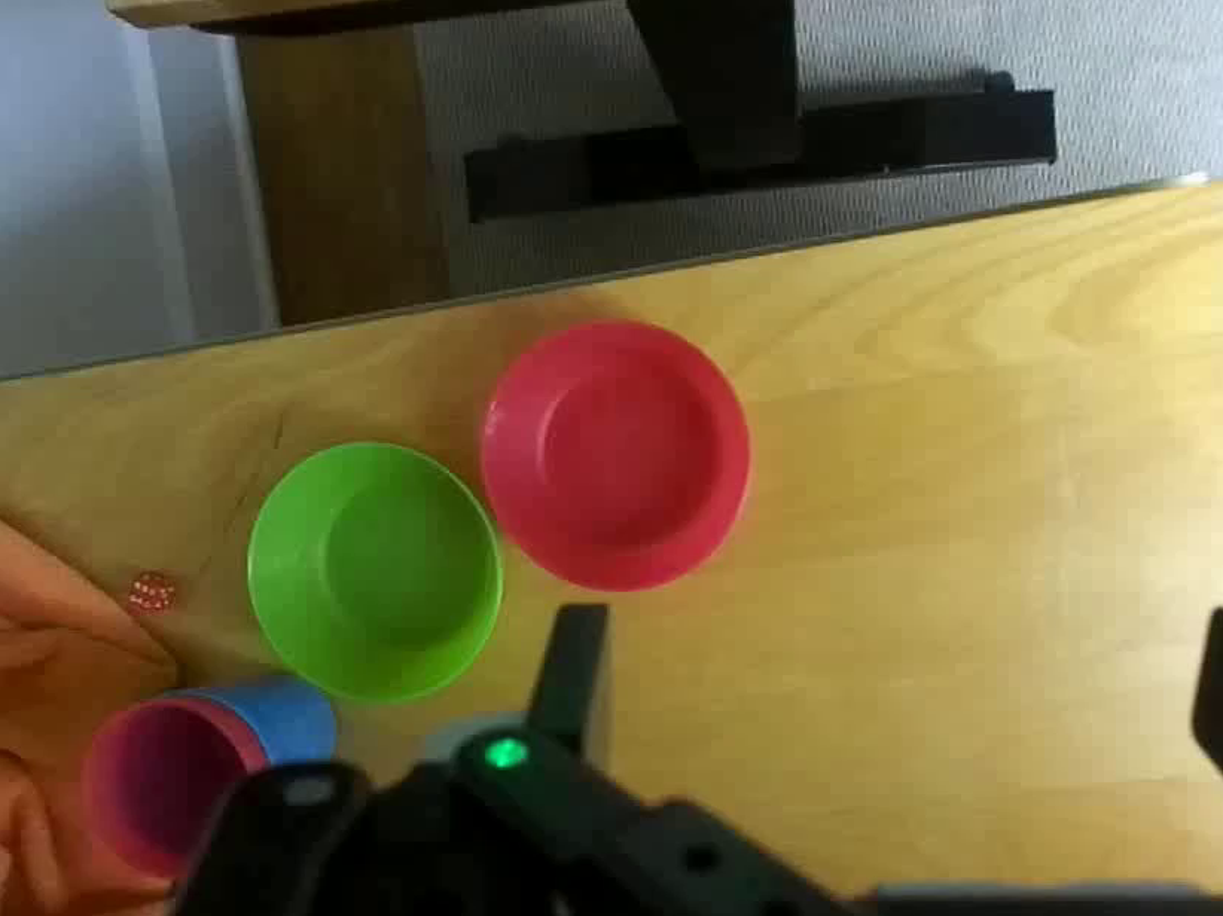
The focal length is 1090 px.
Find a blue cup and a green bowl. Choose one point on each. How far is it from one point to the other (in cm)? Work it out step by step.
Blue cup: at (280, 705), depth ≈ 51.6 cm
Green bowl: at (372, 534), depth ≈ 53.8 cm
Offset across the image ≈ 8.9 cm
Depth offset = 53.8 - 51.6 = 2.2 cm
Total distance = sqrt(offset across the image^2 + depth offset^2) = sqrt(8.9^2 + 2.2^2) = 9.2 cm
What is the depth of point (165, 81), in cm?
118.6
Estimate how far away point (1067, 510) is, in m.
0.502
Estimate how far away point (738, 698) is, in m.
0.528
